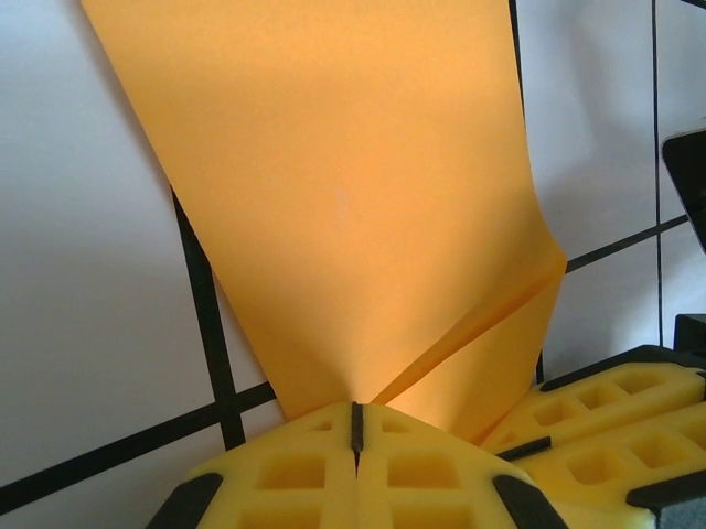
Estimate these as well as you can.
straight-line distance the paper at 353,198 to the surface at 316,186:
1.0cm
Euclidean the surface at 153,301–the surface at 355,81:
6.0cm
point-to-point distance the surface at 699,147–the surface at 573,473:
8.5cm
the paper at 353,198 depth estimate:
9.3cm
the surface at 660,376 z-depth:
11.2cm
